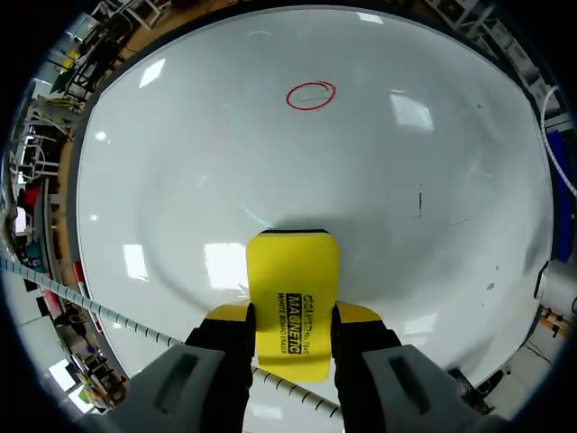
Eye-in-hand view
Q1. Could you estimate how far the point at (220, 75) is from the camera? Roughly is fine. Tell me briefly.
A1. The depth is 12 cm.

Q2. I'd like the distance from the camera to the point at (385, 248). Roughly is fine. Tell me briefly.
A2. Roughly 12 cm.

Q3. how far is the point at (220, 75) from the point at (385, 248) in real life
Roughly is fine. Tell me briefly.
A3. About 19 cm.

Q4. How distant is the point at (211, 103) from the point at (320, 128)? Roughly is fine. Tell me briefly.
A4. approx 9 cm

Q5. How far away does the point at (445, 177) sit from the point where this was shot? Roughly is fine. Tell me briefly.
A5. About 11 cm from the camera.

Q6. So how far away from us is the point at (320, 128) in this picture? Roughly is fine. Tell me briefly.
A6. The depth is 12 cm.

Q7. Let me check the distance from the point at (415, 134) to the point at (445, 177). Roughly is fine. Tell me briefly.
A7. Around 4 cm, point to point.

